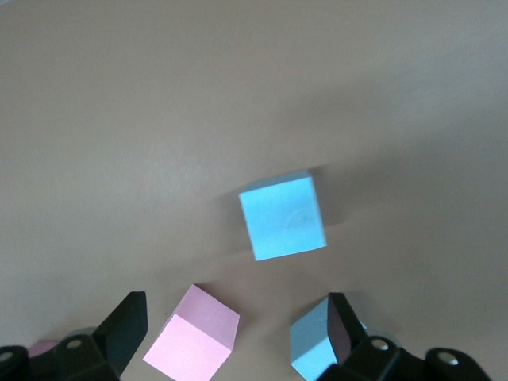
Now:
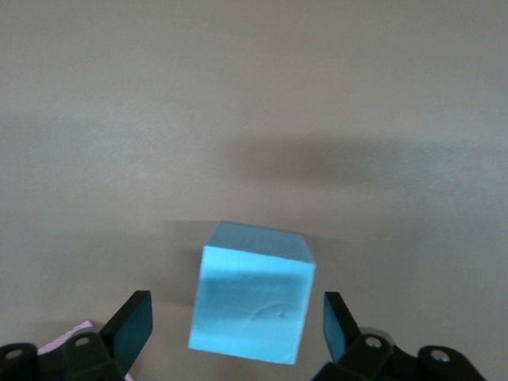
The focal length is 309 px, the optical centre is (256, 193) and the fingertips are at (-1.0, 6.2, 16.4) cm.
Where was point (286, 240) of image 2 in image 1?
[294, 174]
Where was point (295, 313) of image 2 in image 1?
[312, 213]
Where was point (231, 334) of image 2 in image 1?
[278, 242]
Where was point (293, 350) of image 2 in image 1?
[321, 236]
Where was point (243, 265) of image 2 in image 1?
[267, 196]
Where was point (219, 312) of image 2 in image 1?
[265, 231]
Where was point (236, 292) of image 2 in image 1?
[270, 215]
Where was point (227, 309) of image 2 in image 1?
[269, 228]
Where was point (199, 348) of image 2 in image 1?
[263, 258]
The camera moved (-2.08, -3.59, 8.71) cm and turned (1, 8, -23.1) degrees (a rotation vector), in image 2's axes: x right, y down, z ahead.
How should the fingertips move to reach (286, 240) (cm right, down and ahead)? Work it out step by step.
In image 1: (294, 174)
Lens distortion: small
Corrected for the turn = (294, 174) rotated by (-1, -8, 23.1) degrees = (255, 187)
Shift in y = 187 - 240 = -53 px
Pixels from centre = 187 - 193 = -6 px
Depth = (focal length * move down - pixels from centre * move ahead) / shift = (309 * (-3.59) - (-6) * 8.71) / (-53) = (-1109.31 - (-52.26)) / (-53) = -1057.05 / (-53) = 19.9 cm
Right of the camera = (x - centre x) * depth / focal length = (286 - 256) * 19.9 / 309 = 1.9 cm
Down from the camera = (y - centre y) * depth / focal length = (240 - 193) * 19.9 / 309 = 3.0 cm
Offset = (right, down, depth) - fingertips = (1.9, 3.0, 19.9) - (-1.0, 6.2, 16.4) = (2.9, -3.2, 3.5) cm
Between the fingers? no
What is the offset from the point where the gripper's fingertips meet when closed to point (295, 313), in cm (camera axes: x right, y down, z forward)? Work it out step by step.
In image 1: (312, 213)
Lens distortion: small
Corrected for the turn = (312, 213) rotated by (-1, -8, 23.1) degrees = (256, 230)
Shift in y = 230 - 313 = -83 px
Pixels from centre = 230 - 193 = 37 px
Depth = (focal length * move down - pixels from centre * move ahead) / shift = (309 * (-3.59) - 37 * 8.71) / (-83) = (-1109.31 - 322.27) / (-83) = -1431.58 / (-83) = 17.2 cm
Right of the camera = (x - centre x) * depth / focal length = (295 - 256) * 17.2 / 309 = 2.2 cm
Down from the camera = (y - centre y) * depth / focal length = (313 - 193) * 17.2 / 309 = 6.7 cm
Offset = (right, down, depth) - fingertips = (2.2, 6.7, 17.2) - (-1.0, 6.2, 16.4) = (3.2, 0.5, 0.8) cm
Between the fingers? maybe
